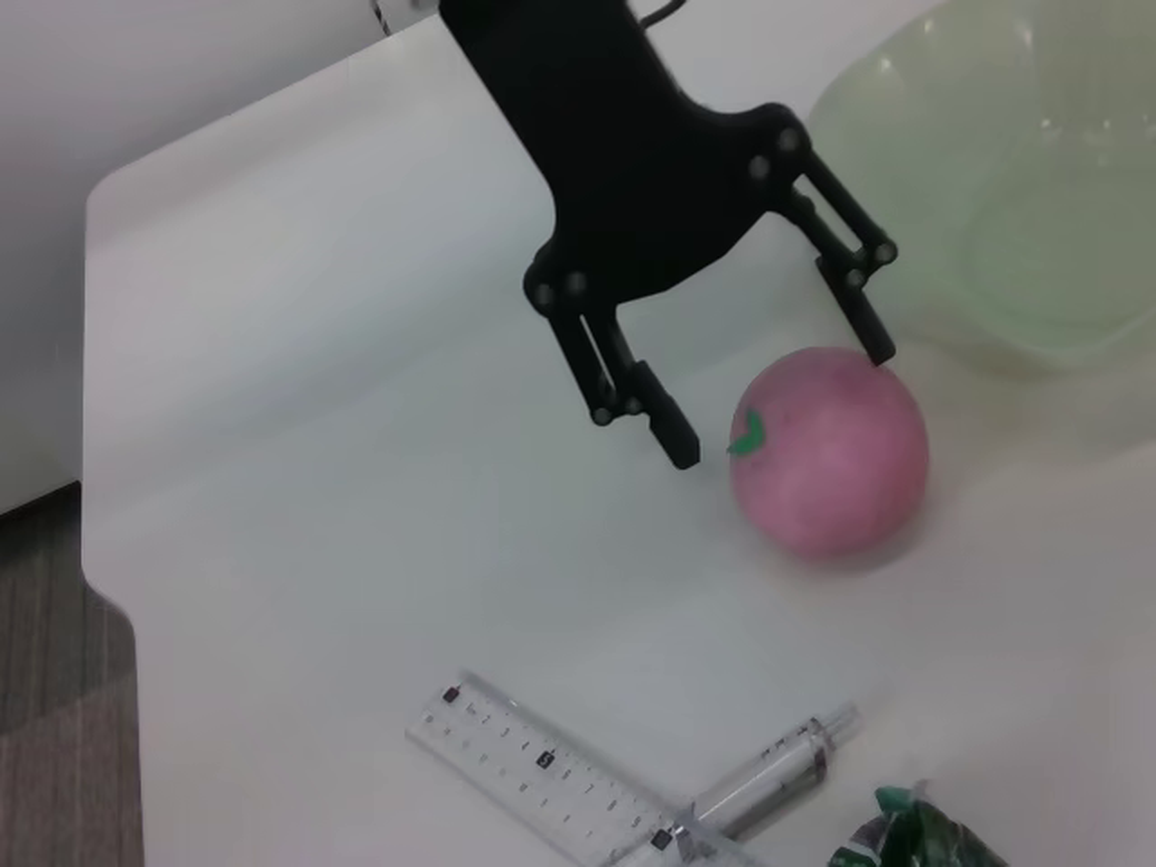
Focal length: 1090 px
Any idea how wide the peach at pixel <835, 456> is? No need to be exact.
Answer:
about 6 cm
